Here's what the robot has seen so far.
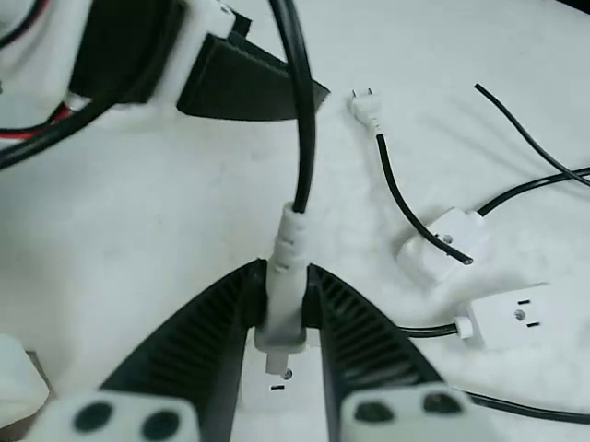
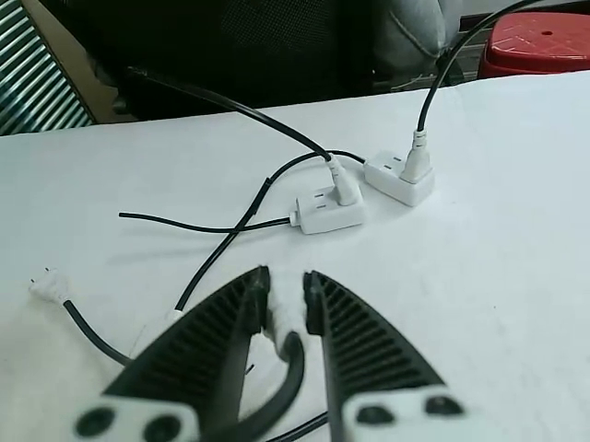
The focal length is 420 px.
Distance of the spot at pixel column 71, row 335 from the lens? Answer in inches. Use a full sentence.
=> As far as I can tell, the spot at pixel column 71, row 335 is 11.7 inches from the camera.
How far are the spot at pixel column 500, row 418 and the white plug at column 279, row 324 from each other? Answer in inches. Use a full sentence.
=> Going straight from the spot at pixel column 500, row 418 to the white plug at column 279, row 324 covers 6.4 inches.
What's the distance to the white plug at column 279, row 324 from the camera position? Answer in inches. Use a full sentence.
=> Along the camera's viewing axis, the white plug at column 279, row 324 is 4.7 inches out.
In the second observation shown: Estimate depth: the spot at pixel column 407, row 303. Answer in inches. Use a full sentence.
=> The z-distance from the camera to the spot at pixel column 407, row 303 is 10.5 inches.
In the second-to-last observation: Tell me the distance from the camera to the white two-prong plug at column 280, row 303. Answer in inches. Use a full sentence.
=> The photo places the white two-prong plug at column 280, row 303 at a depth of 4.9 inches.
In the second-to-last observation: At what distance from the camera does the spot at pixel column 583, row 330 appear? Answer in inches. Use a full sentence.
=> As far as I can tell, the spot at pixel column 583, row 330 is 9.3 inches from the camera.
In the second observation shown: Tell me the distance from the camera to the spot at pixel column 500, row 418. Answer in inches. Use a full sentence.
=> Measured from the camera, the spot at pixel column 500, row 418 is 8.4 inches away.
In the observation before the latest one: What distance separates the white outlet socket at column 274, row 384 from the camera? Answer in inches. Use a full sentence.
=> The white outlet socket at column 274, row 384 is at a depth of 9.1 inches.
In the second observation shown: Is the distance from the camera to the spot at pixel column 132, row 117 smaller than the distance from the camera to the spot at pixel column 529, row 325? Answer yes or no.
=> no
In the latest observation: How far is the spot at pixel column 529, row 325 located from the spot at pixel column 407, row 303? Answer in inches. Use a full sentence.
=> The straight-line distance between the spot at pixel column 529, row 325 and the spot at pixel column 407, row 303 is 2.7 inches.
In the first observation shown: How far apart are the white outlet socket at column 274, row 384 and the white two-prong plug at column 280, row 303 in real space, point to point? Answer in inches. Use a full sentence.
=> The white two-prong plug at column 280, row 303 lies at a distance from the white outlet socket at column 274, row 384 of about 5.0 inches.
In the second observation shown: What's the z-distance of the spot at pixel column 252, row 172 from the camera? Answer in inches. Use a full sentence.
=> As far as I can tell, the spot at pixel column 252, row 172 is 15.1 inches from the camera.
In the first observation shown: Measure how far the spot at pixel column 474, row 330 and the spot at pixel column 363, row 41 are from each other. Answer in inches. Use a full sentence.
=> The estimated distance from the spot at pixel column 363, row 41 to the spot at pixel column 474, row 330 is 10.5 inches.
